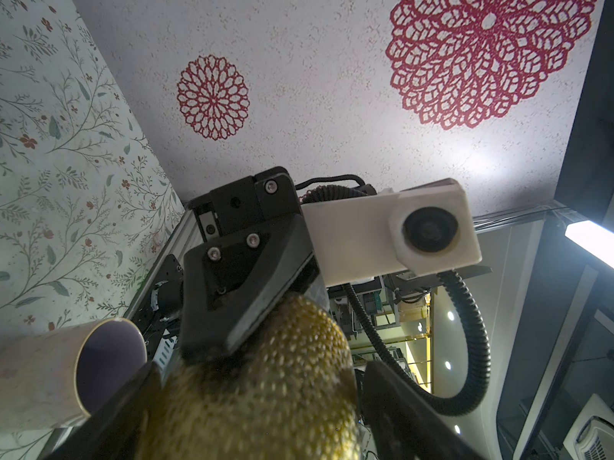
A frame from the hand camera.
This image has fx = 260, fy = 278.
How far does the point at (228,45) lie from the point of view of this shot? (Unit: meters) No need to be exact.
~0.53 m
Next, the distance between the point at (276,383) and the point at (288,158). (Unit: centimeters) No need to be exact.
~64 cm
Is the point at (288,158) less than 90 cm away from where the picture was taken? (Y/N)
Y
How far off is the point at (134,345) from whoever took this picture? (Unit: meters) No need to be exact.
~0.26 m
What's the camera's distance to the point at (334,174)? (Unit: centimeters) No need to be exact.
~70 cm
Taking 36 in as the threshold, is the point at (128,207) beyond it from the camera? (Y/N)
N
